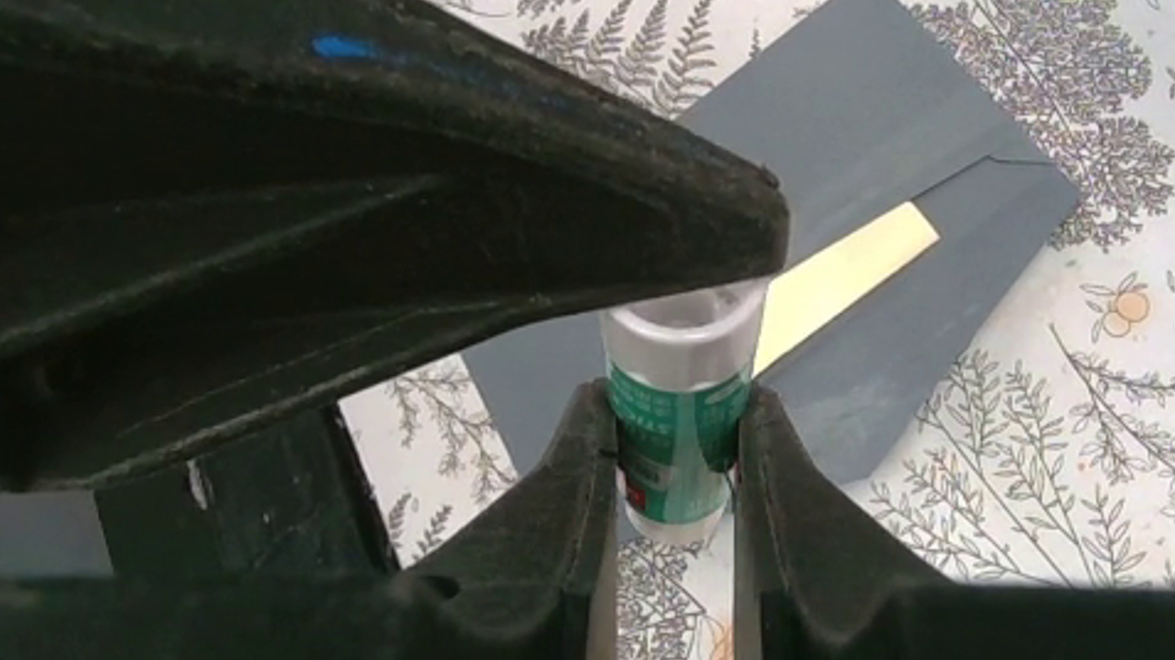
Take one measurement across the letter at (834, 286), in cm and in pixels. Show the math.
Physical size ≈ 2.1 cm
Endpoints: (814, 258), (849, 305)
Size in pixels = √((849 − 814)² + (305 − 258)²) = 59 px
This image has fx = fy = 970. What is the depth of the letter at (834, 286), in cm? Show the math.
Distance from the camera = focal length × physical size / size in pixels = 970 × 2.1 / 59 = 34.5 cm
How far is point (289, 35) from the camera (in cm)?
6.6
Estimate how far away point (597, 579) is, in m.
0.079
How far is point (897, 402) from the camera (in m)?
0.301
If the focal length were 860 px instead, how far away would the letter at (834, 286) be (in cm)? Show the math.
Distance from the camera = focal length × physical size / size in pixels = 860 × 2.1 / 59 = 30.6 cm
